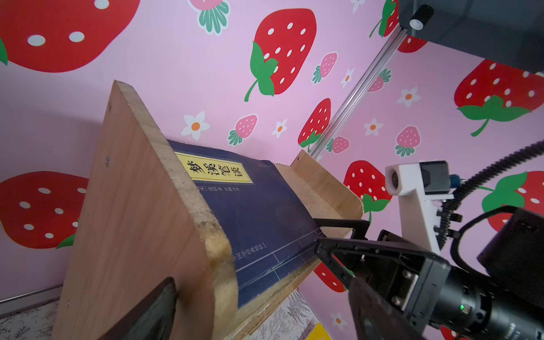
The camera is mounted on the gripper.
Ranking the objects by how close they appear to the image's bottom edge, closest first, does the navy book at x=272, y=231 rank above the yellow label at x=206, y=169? Yes.
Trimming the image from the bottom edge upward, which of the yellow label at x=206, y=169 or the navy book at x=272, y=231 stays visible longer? The yellow label.
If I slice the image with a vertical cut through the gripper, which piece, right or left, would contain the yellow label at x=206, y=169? Left.
